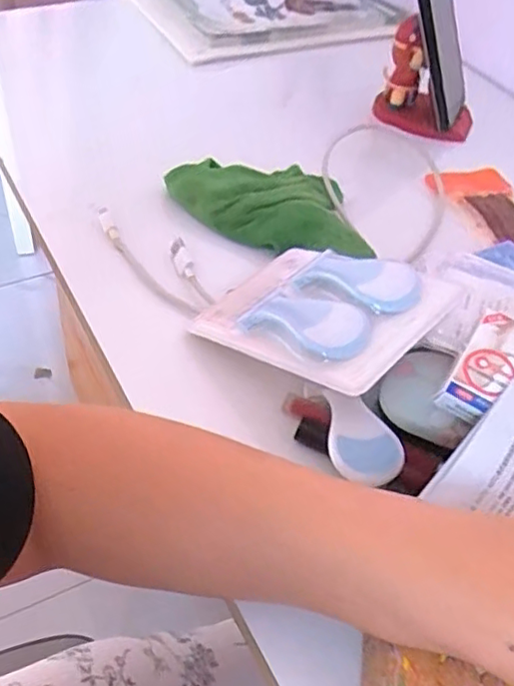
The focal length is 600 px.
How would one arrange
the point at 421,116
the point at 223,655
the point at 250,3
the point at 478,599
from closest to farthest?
the point at 478,599 → the point at 223,655 → the point at 421,116 → the point at 250,3

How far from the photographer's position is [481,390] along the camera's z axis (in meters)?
0.318

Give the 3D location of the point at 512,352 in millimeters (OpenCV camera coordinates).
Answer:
(129, 7, 333)

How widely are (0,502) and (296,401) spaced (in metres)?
0.184

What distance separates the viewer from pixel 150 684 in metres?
0.460

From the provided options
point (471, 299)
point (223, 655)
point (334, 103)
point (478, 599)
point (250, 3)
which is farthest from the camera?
point (334, 103)

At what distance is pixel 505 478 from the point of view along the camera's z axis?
28.7 cm

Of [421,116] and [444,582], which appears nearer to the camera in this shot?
[444,582]

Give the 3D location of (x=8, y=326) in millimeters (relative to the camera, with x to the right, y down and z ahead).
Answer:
(-610, -39, 1422)

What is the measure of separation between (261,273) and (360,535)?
23.7 cm

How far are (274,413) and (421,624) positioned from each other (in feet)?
0.537

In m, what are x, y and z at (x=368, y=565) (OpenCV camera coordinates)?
(0.042, 0.085, 0.228)

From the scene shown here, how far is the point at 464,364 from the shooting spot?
325 mm

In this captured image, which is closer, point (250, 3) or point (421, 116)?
point (421, 116)

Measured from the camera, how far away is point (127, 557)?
0.256 meters

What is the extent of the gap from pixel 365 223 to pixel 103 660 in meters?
0.492

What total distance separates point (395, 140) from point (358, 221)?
0.090 m

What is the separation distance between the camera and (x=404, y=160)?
0.616 metres

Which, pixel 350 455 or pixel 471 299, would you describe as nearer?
pixel 350 455

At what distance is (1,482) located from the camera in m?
0.239

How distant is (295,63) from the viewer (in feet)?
2.993

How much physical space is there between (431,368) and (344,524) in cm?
14.6

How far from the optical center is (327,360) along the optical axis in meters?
0.331
